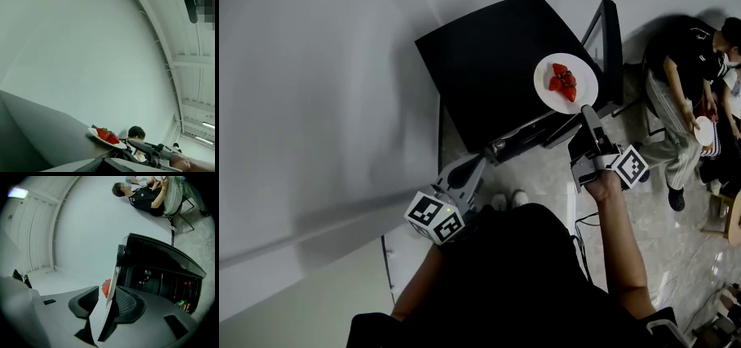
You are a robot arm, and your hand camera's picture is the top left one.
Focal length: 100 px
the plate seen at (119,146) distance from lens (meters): 0.28
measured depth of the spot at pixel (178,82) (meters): 2.25
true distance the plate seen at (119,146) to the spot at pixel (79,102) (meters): 0.69
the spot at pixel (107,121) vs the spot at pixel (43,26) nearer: spot at pixel (43,26)
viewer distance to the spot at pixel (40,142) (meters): 0.10
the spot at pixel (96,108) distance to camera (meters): 1.03
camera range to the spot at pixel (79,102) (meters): 0.90
